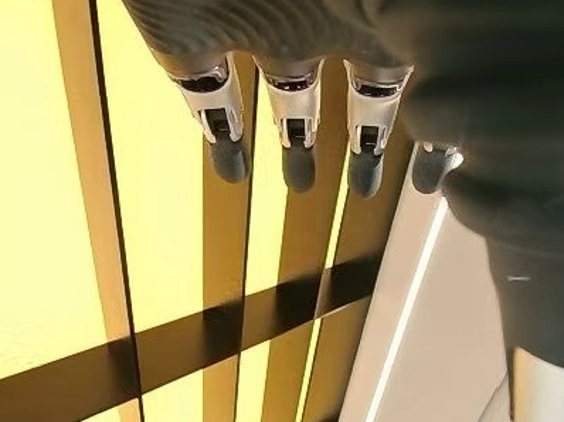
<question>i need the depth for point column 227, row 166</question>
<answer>165 mm</answer>
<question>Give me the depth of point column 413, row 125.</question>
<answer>70 mm</answer>
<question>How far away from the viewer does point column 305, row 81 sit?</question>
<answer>139 mm</answer>
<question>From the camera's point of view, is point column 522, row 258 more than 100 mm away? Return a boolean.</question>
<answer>False</answer>
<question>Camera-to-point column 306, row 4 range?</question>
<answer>80 mm</answer>
